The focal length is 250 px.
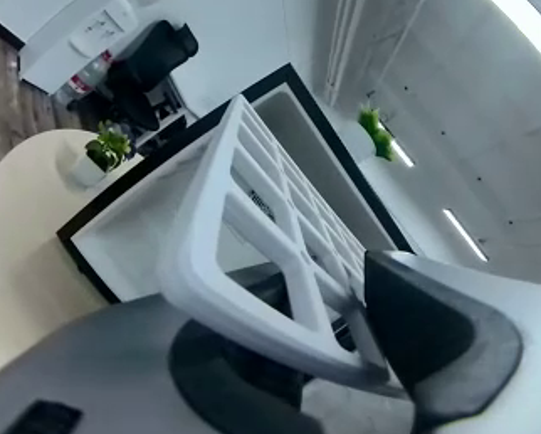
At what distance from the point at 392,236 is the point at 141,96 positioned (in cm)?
239.8

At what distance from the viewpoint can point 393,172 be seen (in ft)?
17.097

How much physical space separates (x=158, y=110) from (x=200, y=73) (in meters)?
0.756

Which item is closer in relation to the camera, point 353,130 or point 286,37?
point 353,130

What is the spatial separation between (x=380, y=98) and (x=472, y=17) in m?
2.746

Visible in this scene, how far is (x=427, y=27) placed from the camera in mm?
2271

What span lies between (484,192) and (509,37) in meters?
3.096

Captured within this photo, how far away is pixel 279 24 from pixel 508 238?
223.09 inches

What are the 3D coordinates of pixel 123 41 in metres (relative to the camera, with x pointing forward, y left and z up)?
(1.731, 1.321, 1.321)

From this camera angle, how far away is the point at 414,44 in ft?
8.934

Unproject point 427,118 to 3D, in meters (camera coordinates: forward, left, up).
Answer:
(3.776, -2.839, 1.680)

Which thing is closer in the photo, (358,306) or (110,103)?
(358,306)

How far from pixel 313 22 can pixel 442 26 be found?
1775 mm

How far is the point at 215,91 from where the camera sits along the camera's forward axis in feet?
10.208

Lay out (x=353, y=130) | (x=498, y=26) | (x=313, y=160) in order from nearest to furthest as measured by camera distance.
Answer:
(x=313, y=160)
(x=353, y=130)
(x=498, y=26)

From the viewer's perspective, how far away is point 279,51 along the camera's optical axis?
9.805ft

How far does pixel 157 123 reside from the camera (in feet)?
7.102

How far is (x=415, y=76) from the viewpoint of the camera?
3227 mm

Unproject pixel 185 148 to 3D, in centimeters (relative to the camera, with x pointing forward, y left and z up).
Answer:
(35.7, 12.3, 9.0)

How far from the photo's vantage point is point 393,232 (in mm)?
418

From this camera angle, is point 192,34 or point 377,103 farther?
point 377,103

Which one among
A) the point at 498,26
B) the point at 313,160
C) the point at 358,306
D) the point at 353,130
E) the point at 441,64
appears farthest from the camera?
the point at 441,64

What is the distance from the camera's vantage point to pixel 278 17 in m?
2.338
